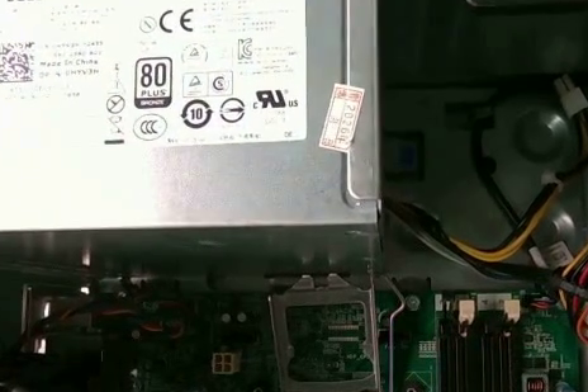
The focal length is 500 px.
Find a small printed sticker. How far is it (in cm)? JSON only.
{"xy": [346, 98], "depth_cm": 11.1}
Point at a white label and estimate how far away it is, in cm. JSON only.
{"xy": [171, 58], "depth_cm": 11.4}
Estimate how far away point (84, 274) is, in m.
0.235
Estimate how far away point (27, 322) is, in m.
0.214
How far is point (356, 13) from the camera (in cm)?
11.3
